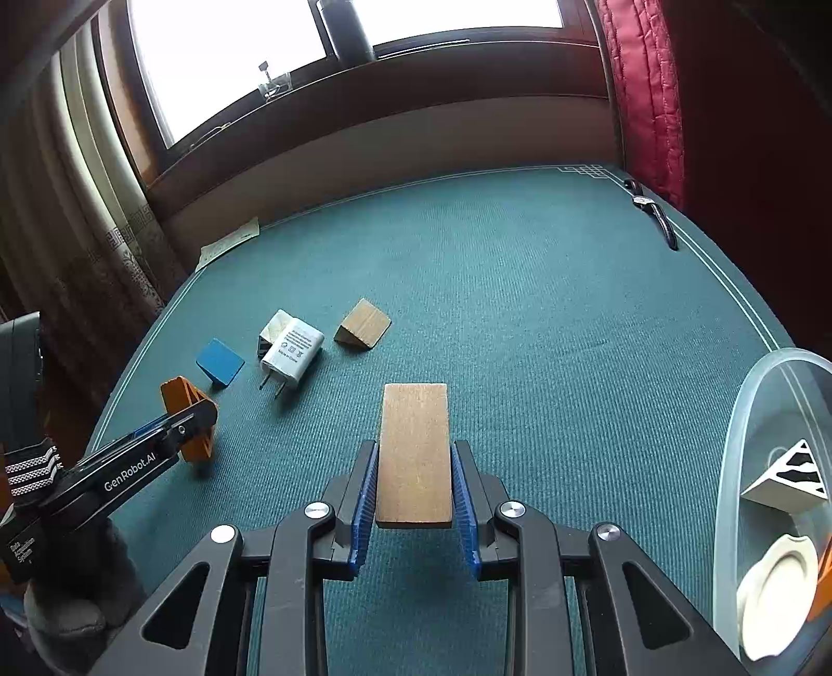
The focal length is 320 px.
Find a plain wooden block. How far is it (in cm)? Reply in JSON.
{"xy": [414, 444], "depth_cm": 11.6}
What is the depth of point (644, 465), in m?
0.125
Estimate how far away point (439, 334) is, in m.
0.217
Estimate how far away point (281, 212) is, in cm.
54.7
